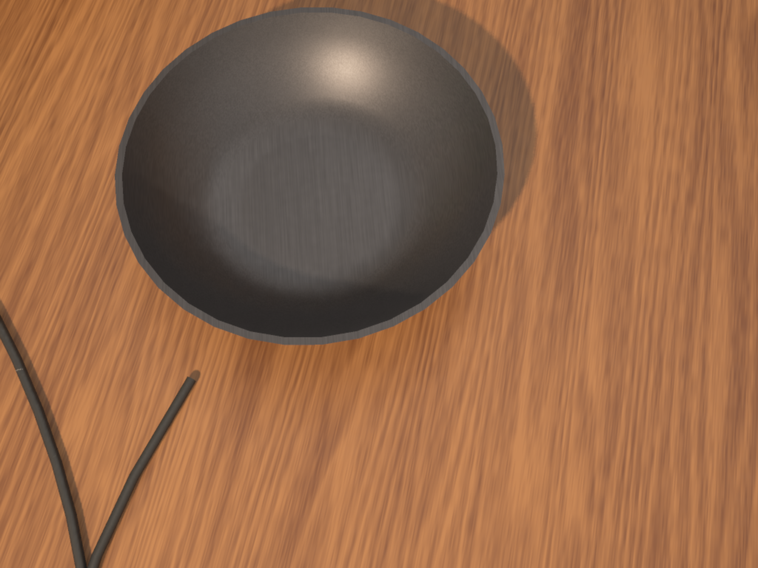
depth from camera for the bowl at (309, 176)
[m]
0.359 metres

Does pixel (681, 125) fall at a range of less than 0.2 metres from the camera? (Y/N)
N

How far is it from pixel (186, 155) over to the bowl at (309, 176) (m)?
0.056 metres

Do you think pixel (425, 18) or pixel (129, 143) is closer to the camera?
pixel (129, 143)

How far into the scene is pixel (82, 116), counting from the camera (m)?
0.377 metres

